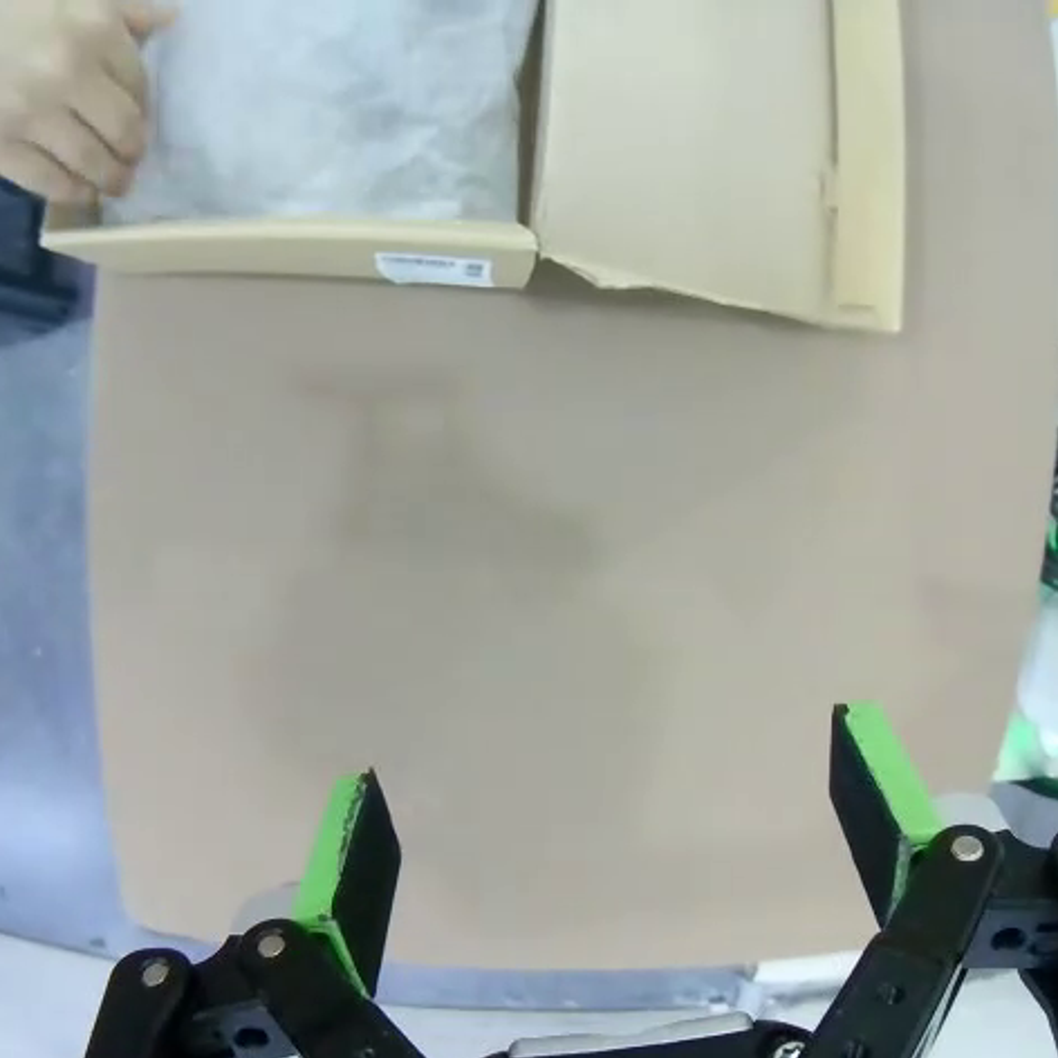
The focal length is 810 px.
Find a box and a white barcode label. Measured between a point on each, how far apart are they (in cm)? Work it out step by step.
Box: at (716, 158), depth ≈ 34.6 cm
White barcode label: at (427, 267), depth ≈ 34.2 cm
Gap across the image ≈ 14.9 cm
Depth gap = 34.6 - 34.2 = 0.4 cm
Distance = √(gap across the image² + depth gap²) = √(14.9² + 0.4²) = 14.9 cm
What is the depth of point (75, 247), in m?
0.299
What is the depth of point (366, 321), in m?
0.418
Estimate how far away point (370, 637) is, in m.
0.450
